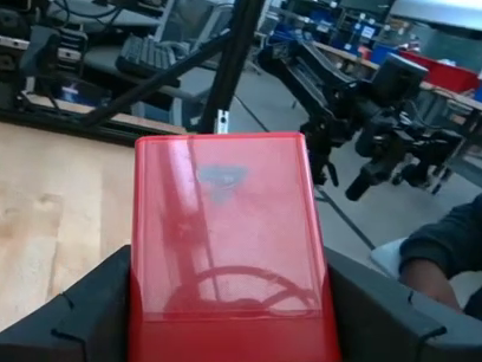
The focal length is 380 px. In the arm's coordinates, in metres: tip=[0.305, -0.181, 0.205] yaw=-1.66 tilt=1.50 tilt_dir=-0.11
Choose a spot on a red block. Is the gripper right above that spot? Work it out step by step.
Red block: pixel (228, 249)
Where the gripper would land: (220, 258)
Offset right in the picture ≈ -0.004 m
Offset up in the picture ≈ -0.017 m, after correcting for the viewing angle (in raw pixels, the point is above the landing spot)
Picture right, in the arm's axes = (cos(yaw), sin(yaw)) = (cos(-1.66), sin(-1.66)) = (-0.089, -0.996)
Picture up, in the arm's axes = (-sin(yaw), cos(yaw)) = (0.996, -0.089)
Move = offset right * picture right + offset up * picture up = -0.004 * (-0.089, -0.996) + (-0.017) * (0.996, -0.089) = (-0.017, 0.005) m
Target = tip + move = (0.305, -0.181) + (-0.017, 0.005) = (0.288, -0.176) m
Distance to move = sqrt((-0.017)^2 + 0.005^2) = 0.018 m
Lined up (within 0.02 m)? 0.018 < 0.02, so yes
